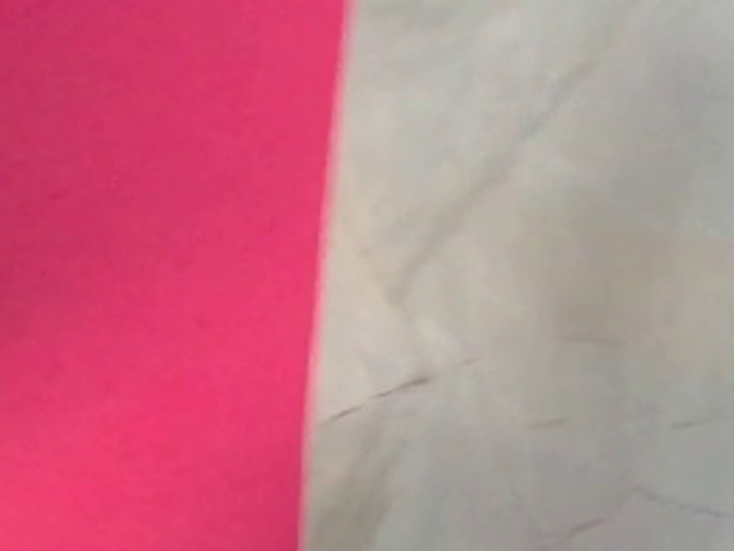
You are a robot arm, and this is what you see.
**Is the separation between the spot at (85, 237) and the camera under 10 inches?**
Yes.

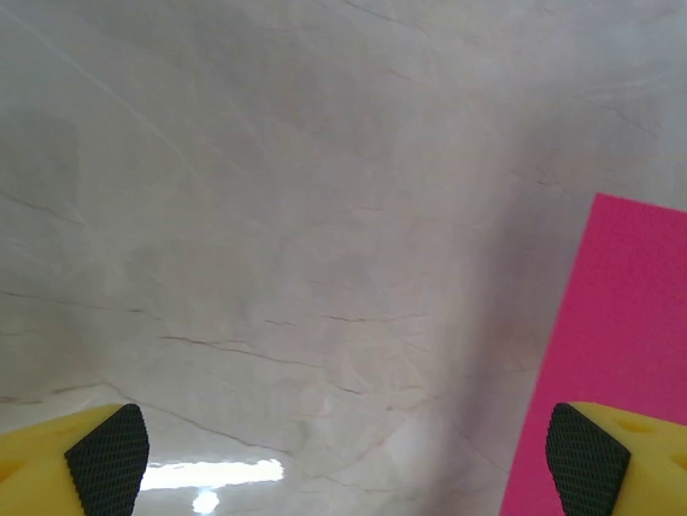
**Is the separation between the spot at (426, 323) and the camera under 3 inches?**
No.

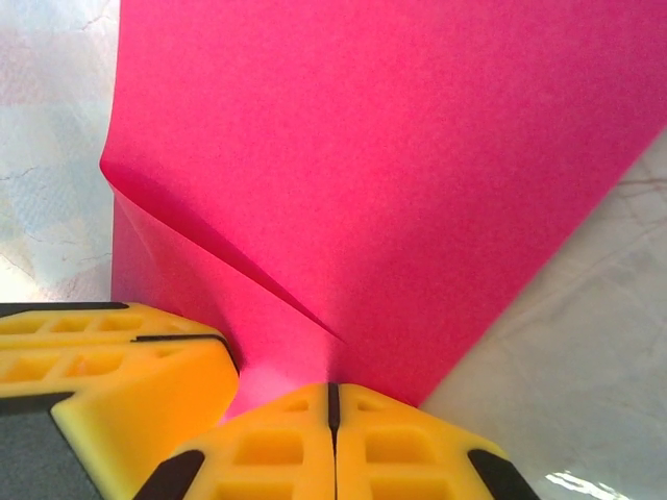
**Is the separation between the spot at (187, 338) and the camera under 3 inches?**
No.

